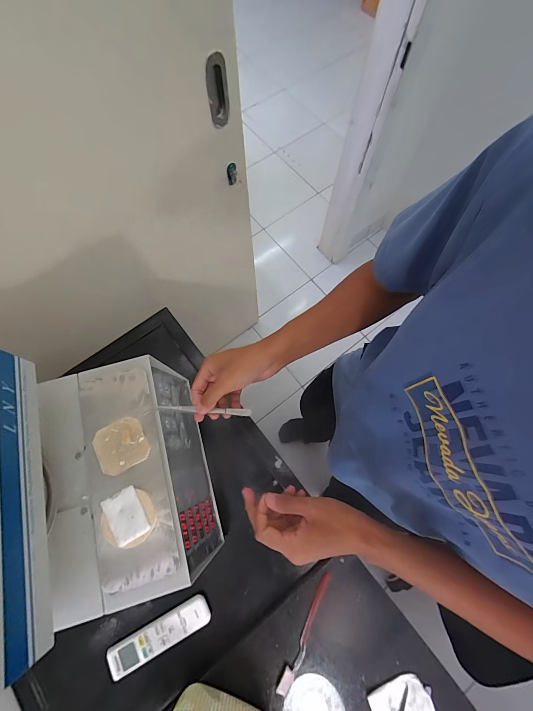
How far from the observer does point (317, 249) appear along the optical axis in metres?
1.710

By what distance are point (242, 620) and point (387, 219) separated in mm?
1761

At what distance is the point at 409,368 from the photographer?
311 mm

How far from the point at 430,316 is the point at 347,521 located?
23.9 centimetres

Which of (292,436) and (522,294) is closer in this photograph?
(522,294)

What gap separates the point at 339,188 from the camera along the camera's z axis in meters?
1.286

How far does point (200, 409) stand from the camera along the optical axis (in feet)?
1.366

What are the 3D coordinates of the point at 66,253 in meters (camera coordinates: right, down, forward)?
(-0.402, -0.206, 0.629)

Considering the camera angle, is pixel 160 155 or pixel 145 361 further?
pixel 160 155

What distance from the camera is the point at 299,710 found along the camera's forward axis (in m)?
0.804

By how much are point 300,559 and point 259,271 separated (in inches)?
55.55

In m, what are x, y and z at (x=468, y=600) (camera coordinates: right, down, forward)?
(0.209, 0.253, 0.323)

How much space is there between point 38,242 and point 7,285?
103 millimetres

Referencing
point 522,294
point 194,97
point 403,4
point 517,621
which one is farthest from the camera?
point 403,4

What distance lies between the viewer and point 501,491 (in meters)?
0.237

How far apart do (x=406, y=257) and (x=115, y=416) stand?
437 mm

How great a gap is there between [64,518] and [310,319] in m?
0.430

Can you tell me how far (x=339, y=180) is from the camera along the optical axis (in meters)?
1.250

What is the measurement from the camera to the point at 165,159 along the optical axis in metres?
0.598

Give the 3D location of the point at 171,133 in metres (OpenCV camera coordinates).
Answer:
(-0.166, -0.389, 0.550)

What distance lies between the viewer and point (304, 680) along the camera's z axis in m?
0.859

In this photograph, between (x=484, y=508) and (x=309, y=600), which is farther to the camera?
(x=309, y=600)

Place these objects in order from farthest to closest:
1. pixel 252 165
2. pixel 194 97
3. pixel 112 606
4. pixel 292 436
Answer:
pixel 252 165
pixel 292 436
pixel 194 97
pixel 112 606
